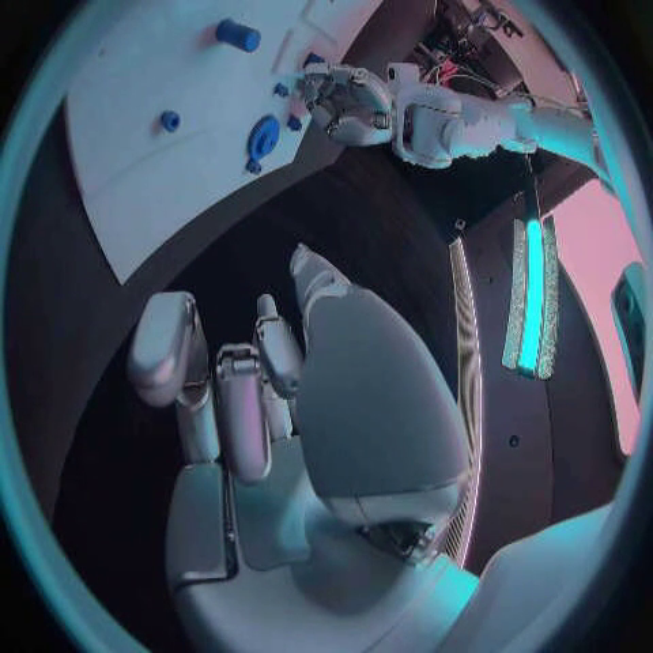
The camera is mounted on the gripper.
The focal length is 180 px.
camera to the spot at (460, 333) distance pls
1.536 m

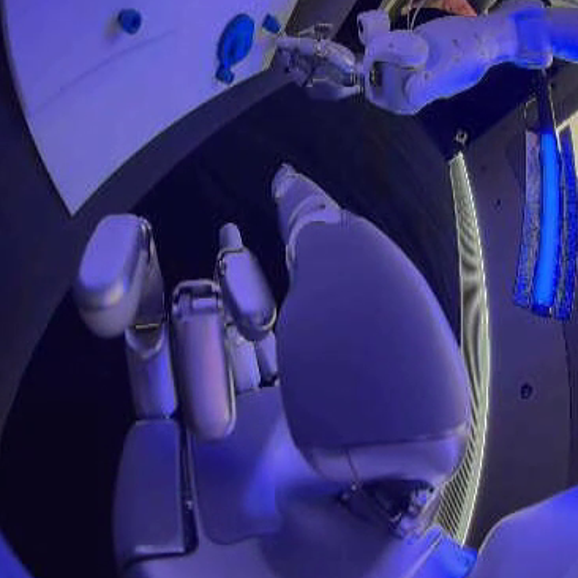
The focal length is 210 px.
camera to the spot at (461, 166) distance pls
1.845 m

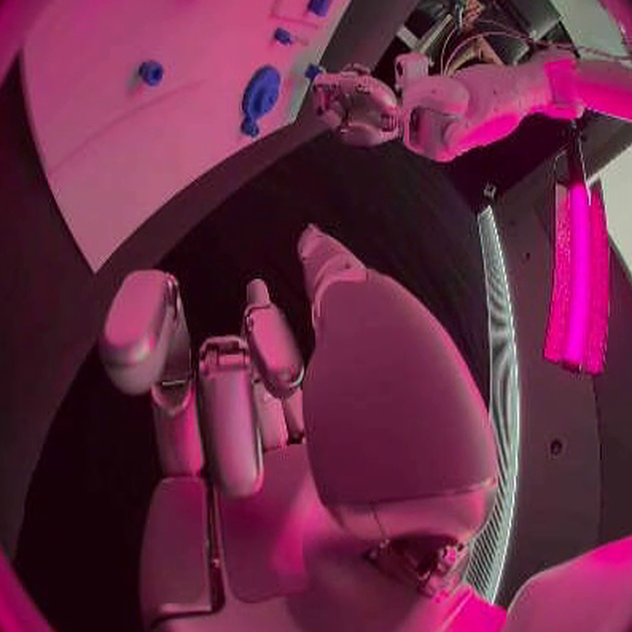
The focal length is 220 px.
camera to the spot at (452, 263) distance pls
1.385 m

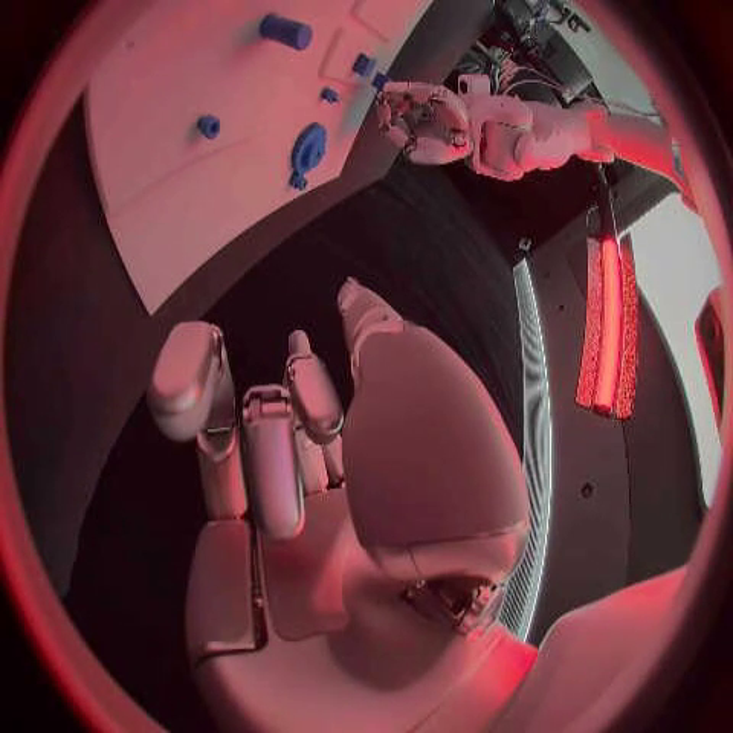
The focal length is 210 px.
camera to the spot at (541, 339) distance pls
1.464 m

